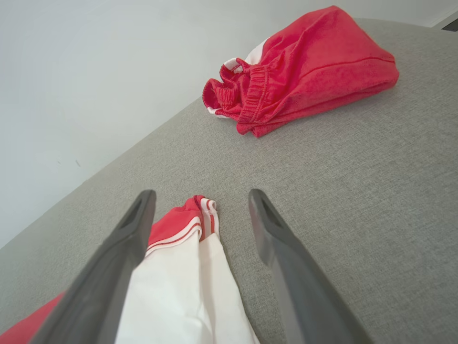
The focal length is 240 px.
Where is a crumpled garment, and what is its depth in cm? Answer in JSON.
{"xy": [309, 72], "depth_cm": 20.3}
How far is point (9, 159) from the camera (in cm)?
56.9
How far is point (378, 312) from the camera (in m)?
0.13
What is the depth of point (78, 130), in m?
0.56
